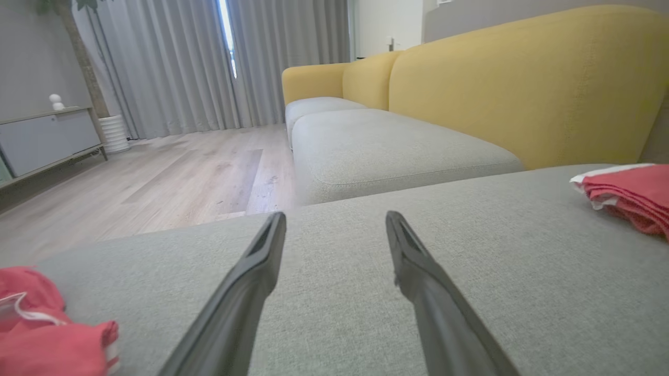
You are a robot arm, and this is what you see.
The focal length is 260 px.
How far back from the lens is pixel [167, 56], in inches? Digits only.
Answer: 115
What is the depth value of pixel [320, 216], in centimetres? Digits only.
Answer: 34
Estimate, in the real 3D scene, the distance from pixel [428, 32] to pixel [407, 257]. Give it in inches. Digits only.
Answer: 76
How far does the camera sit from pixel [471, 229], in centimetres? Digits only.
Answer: 28
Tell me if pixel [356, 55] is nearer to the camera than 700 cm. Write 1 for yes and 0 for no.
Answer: 1
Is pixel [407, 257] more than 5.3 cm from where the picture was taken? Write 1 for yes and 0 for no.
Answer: 1
